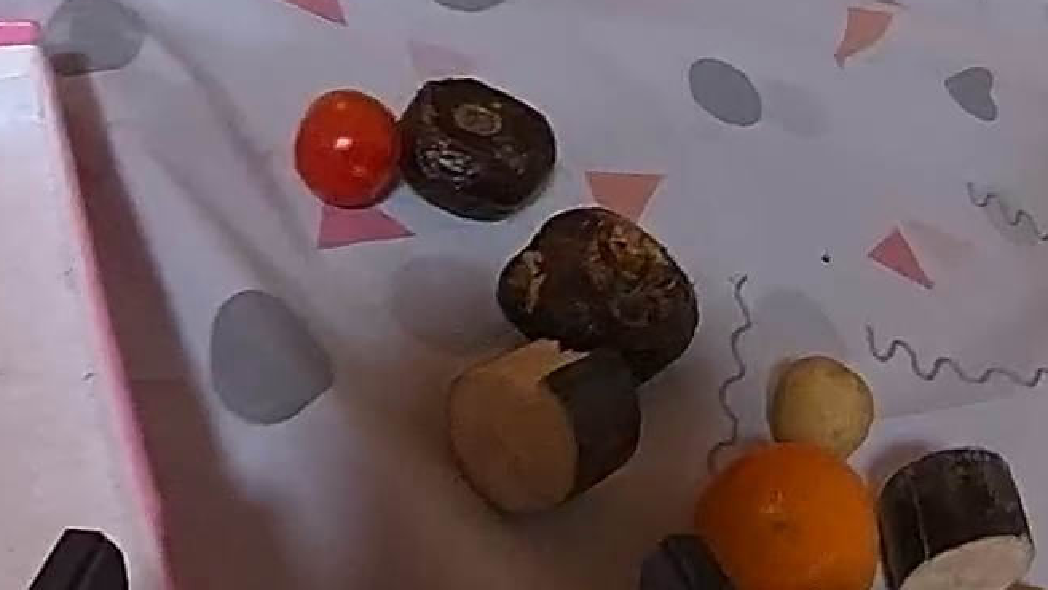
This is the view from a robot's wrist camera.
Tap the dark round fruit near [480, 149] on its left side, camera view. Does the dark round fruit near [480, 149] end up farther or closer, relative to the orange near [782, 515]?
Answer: closer
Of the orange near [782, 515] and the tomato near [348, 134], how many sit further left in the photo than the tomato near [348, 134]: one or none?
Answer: none
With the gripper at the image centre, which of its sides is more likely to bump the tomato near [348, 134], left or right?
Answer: left
